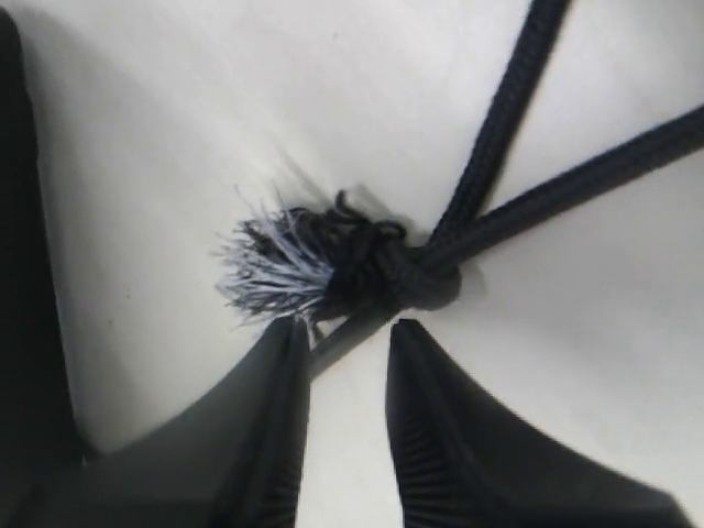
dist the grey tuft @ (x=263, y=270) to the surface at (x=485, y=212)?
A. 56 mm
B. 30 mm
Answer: A.
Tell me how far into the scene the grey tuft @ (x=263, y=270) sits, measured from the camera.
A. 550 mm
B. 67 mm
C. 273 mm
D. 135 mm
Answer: D.
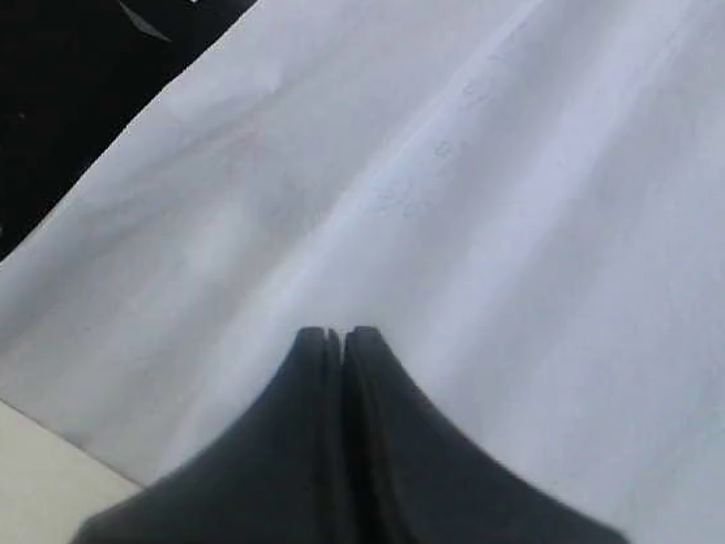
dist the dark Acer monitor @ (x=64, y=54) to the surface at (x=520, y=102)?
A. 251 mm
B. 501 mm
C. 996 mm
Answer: B.
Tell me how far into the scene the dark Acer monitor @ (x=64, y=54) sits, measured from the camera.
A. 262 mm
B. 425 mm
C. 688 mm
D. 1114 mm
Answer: C.
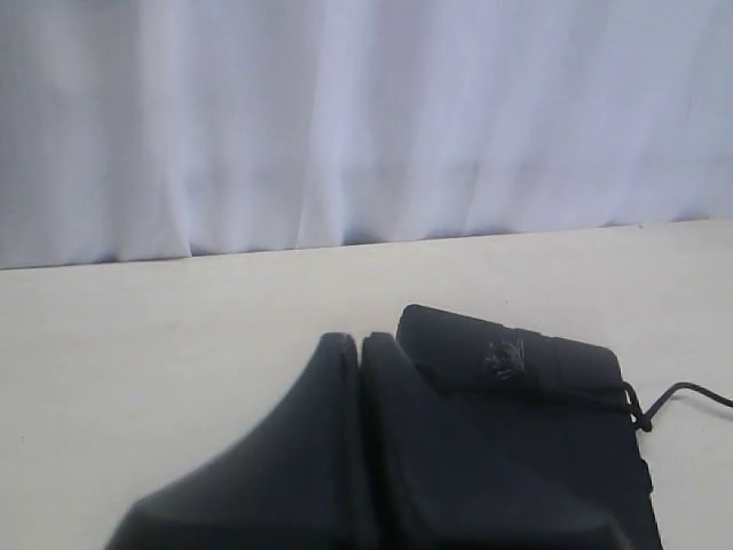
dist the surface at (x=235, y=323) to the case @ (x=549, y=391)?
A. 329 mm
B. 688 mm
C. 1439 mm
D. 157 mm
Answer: A.
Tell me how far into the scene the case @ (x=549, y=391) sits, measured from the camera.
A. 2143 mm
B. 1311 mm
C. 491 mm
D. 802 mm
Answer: C.
